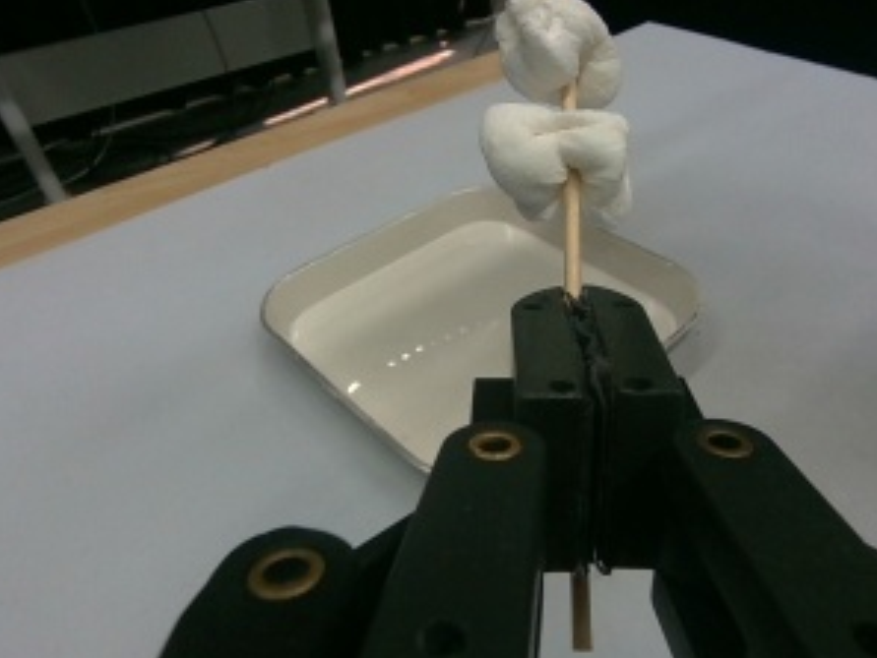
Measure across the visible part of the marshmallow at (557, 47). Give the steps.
True size ≈ 1.8 cm
Edges: (500, 47), (612, 47)
Size in the image = 612 − 500 = 112 px
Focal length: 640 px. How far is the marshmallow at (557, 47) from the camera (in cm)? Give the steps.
Distance = focal length × true size ÷ size in the image = 640 × 1.8 ÷ 112 = 10.3 cm
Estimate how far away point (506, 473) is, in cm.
6.7
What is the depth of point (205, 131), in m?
1.892
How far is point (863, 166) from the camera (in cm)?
38.9
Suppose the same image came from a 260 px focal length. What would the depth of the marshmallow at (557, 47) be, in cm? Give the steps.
Distance = focal length × true size ÷ size in the image = 260 × 1.8 ÷ 112 = 4.2 cm
